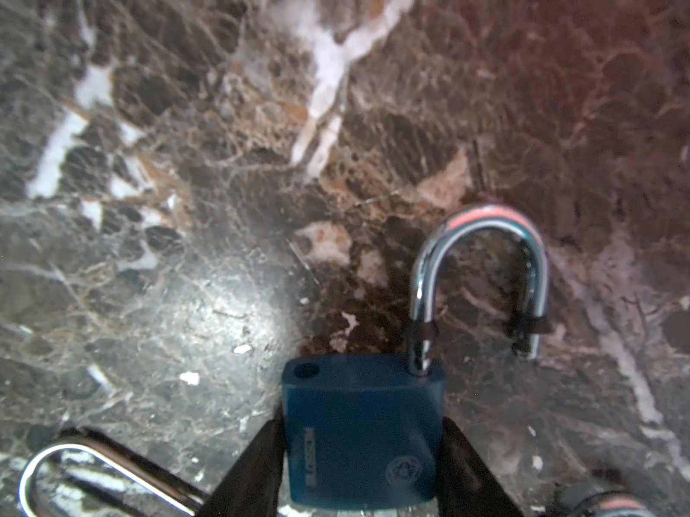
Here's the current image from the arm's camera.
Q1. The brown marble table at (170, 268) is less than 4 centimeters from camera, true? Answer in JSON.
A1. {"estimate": false}

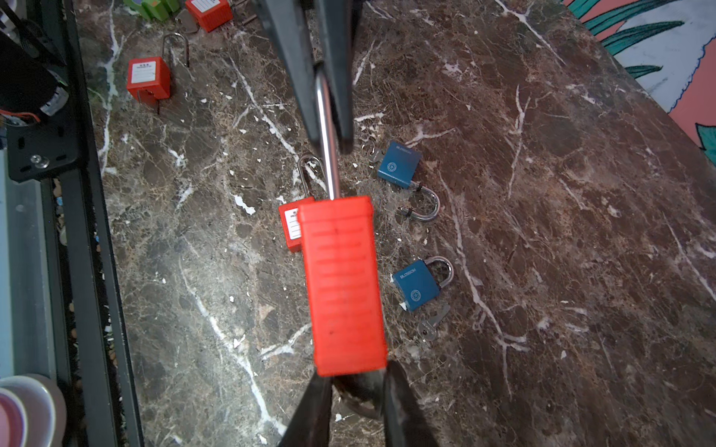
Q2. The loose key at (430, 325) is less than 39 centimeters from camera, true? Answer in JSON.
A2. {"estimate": true}

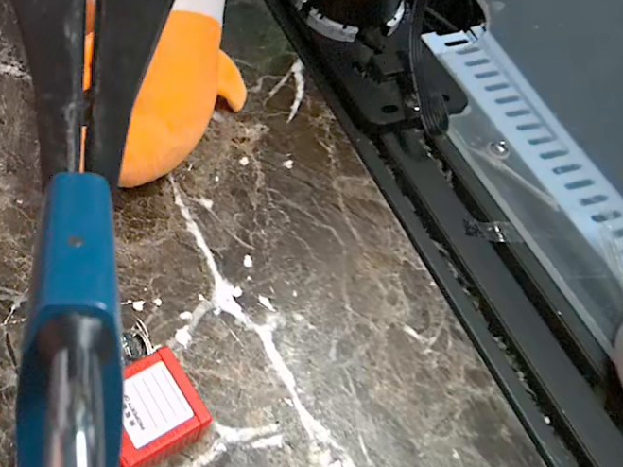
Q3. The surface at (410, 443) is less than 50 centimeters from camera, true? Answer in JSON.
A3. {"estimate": true}

